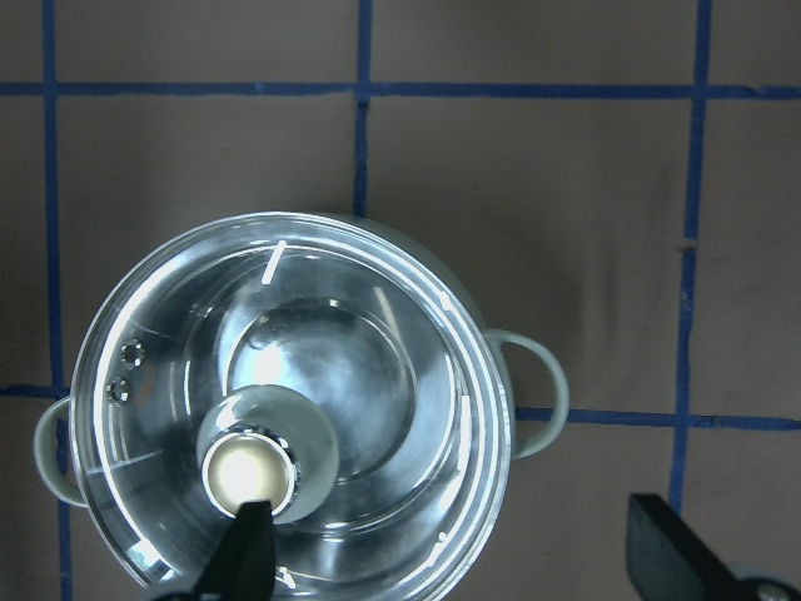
(1) Estimate the camera's range to the lid at pixel (313, 307).
Solution: Around 403 mm.
(2) What's the gripper-frame vertical offset between the gripper's line and the lid at pixel (313, 307)?
Solution: Up: 26 mm.
(3) Relative to the gripper, is the lid at pixel (313, 307) on the left? Return a boolean.
Solution: True
